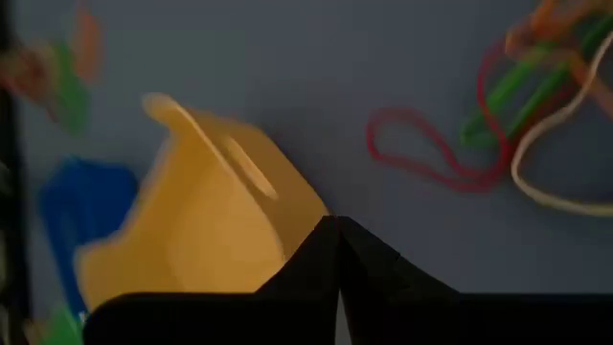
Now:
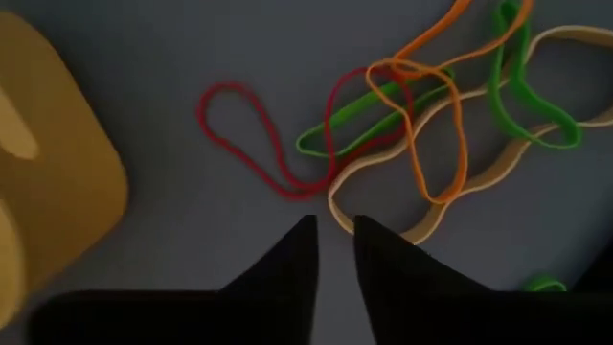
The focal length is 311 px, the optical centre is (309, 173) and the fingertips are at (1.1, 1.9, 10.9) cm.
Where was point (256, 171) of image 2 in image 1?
[428, 174]
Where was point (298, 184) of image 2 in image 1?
[473, 173]
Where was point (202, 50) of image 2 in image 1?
[360, 94]
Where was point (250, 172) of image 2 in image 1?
[423, 178]
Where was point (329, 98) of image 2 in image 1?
[477, 87]
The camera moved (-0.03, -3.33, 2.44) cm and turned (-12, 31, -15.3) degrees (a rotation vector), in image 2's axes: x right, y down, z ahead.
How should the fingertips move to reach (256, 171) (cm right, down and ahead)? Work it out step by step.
In image 1: (428, 174)
Lens distortion: small
With the camera's turn undone = (428, 174) rotated by (12, -31, 15.3) degrees = (260, 117)
Shift in y = 117 - 171 = -54 px
Pixels from centre = 117 - 173 = -56 px
Depth = (focal length * move down - pixels from centre * move ahead) / shift = (311 * (-3.33) - (-56) * 2.44) / (-54) = (-1035.63 - (-136.64)) / (-54) = -898.99 / (-54) = 16.6 cm
Right of the camera = (x - centre x) * depth / focal length = (256 - 309) * 16.6 / 311 = -2.8 cm
Down from the camera = (y - centre y) * depth / focal length = (171 - 173) * 16.6 / 311 = -0.1 cm
From the fingertips = (right, down, depth) - fingertips = (-2.8, -0.1, 16.6) - (1.1, 1.9, 10.9) = (-3.9, -2.0, 5.7) cm
If I closed now, would that point be between the fingertips? no
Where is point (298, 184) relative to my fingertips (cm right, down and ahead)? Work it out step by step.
In image 1: (473, 173)
Lens distortion: small
With the camera's turn undone = (473, 173) rotated by (12, -31, 15.3) degrees = (297, 128)
Shift in y = 128 - 184 = -56 px
Pixels from centre = 128 - 173 = -45 px
Depth = (focal length * move down - pixels from centre * move ahead) / shift = (311 * (-3.33) - (-45) * 2.44) / (-56) = (-1035.63 - (-109.8)) / (-56) = -925.83 / (-56) = 16.5 cm
Right of the camera = (x - centre x) * depth / focal length = (298 - 309) * 16.5 / 311 = -0.6 cm
Down from the camera = (y - centre y) * depth / focal length = (184 - 173) * 16.5 / 311 = 0.6 cm
From the fingertips = (right, down, depth) - fingertips = (-0.6, 0.6, 16.5) - (1.1, 1.9, 10.9) = (-1.7, -1.3, 5.6) cm
If I closed now, would that point be between the fingertips? no
